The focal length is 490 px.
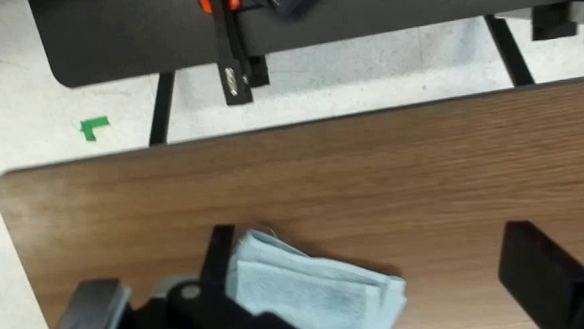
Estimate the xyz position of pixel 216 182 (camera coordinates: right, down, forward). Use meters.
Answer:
(-0.068, 0.017, 0.443)

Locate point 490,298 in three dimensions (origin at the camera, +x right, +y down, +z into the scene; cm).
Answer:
(18.7, 12.7, 45.8)

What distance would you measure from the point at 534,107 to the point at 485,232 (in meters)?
0.115

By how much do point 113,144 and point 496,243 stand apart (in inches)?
40.77

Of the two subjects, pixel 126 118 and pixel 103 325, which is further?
pixel 126 118

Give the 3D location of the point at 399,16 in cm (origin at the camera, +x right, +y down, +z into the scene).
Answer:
(8.2, -11.3, 38.2)

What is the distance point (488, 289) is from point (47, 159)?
3.826ft

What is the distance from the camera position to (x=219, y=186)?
44.5cm

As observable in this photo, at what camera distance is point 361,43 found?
3.451 feet

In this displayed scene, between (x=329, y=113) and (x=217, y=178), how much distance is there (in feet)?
2.303

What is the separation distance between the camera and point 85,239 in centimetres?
47.2

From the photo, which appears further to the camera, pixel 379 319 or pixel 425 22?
pixel 379 319

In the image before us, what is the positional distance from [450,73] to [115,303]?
104.5cm

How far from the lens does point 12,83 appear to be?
122.2 cm

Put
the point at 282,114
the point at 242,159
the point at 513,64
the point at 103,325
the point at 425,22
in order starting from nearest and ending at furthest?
the point at 103,325 → the point at 425,22 → the point at 242,159 → the point at 513,64 → the point at 282,114

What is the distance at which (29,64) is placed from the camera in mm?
1201

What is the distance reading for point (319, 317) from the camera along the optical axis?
17.98 inches

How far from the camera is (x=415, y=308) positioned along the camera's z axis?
0.469m

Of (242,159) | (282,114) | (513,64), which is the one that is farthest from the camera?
(282,114)

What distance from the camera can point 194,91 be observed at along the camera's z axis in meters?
1.128

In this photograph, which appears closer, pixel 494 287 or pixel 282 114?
pixel 494 287

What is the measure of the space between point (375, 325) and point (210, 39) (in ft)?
0.965

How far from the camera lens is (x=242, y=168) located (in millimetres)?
438
